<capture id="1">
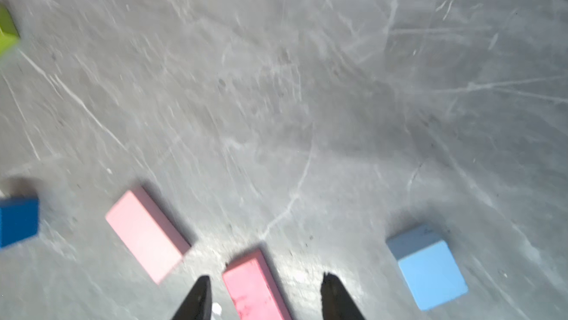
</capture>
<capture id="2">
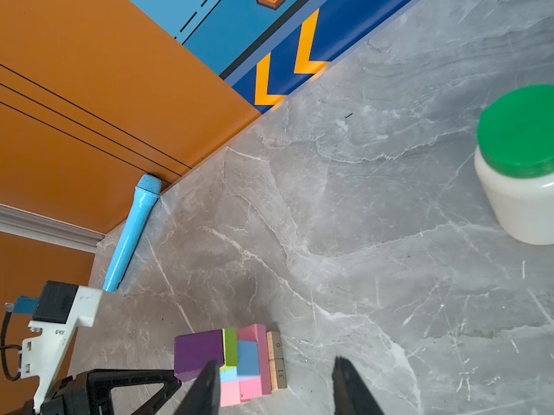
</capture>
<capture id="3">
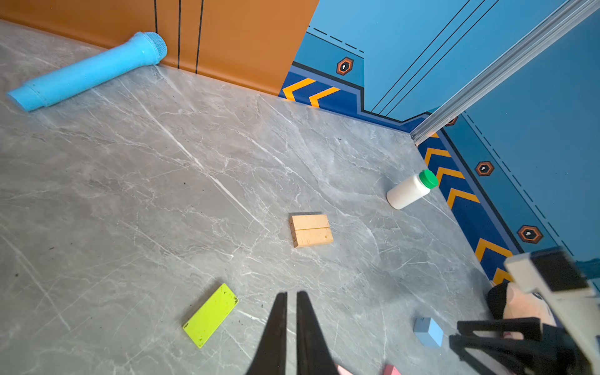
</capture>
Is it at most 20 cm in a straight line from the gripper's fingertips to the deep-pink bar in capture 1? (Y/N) Y
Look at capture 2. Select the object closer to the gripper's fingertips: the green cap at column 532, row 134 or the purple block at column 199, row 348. green cap
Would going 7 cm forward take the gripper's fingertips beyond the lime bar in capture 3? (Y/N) N
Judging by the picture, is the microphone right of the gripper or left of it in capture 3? left
